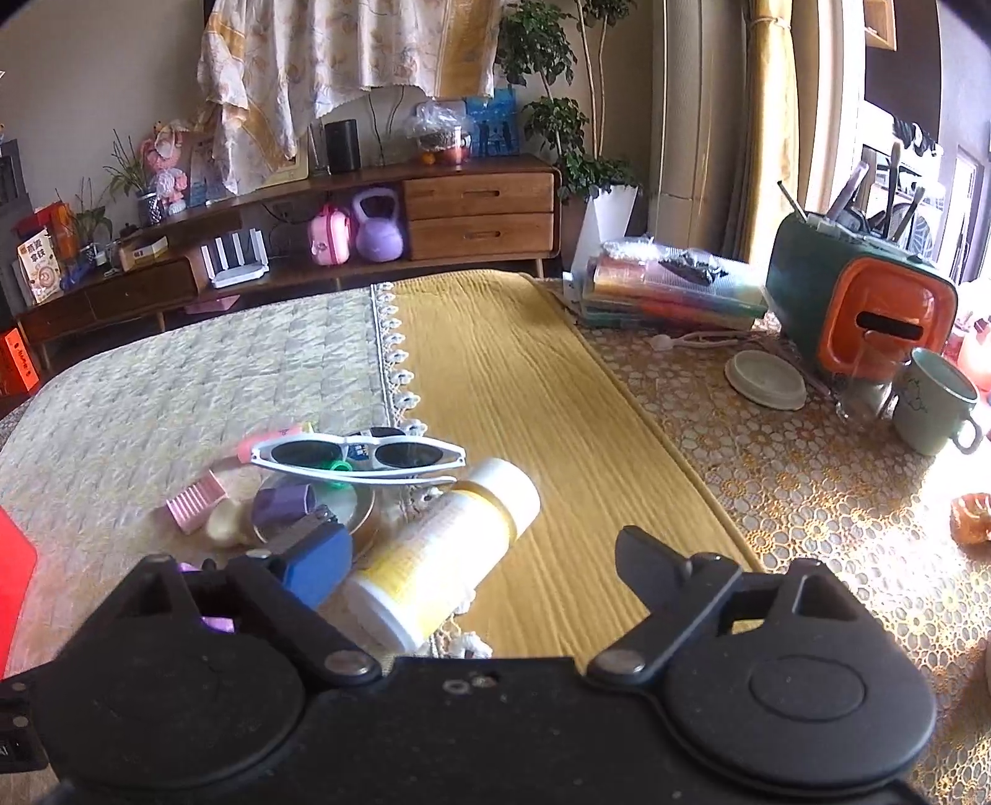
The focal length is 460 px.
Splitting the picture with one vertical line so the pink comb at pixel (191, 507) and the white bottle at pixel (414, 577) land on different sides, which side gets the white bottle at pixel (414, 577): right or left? Right
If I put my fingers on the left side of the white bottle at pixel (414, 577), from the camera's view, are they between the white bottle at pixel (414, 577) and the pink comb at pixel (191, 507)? Yes
